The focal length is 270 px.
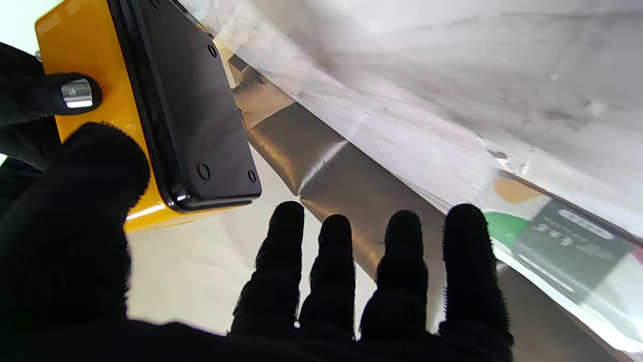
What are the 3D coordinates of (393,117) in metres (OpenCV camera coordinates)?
(0.074, -0.067, 0.271)

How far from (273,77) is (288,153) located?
192 millimetres

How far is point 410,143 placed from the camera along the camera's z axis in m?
0.303

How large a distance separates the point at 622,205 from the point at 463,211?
8.7 centimetres

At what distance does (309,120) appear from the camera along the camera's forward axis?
27.88 inches

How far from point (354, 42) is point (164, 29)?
0.442 feet

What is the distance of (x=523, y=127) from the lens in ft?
0.455

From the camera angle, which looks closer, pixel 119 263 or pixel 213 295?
pixel 119 263

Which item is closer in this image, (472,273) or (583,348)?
(472,273)

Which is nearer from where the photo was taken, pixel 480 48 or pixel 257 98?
pixel 480 48

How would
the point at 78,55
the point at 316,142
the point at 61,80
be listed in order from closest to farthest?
the point at 61,80 → the point at 78,55 → the point at 316,142

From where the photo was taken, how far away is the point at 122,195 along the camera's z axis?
6.5 cm

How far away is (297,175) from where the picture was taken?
66.3cm

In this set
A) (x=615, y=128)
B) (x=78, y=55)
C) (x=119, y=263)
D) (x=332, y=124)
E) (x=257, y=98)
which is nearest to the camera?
(x=119, y=263)

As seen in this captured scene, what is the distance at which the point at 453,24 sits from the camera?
118 mm

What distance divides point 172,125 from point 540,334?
0.574 meters

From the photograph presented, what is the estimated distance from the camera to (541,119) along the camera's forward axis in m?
0.125

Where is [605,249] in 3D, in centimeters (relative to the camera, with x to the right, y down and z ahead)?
(15.5, 3.5, 14.5)

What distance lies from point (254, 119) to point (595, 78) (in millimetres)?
756

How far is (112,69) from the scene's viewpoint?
0.531 feet

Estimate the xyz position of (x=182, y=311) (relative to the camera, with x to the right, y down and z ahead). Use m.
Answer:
(-0.329, 0.303, 0.657)

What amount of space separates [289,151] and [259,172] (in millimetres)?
95

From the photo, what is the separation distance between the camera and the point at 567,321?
419 millimetres
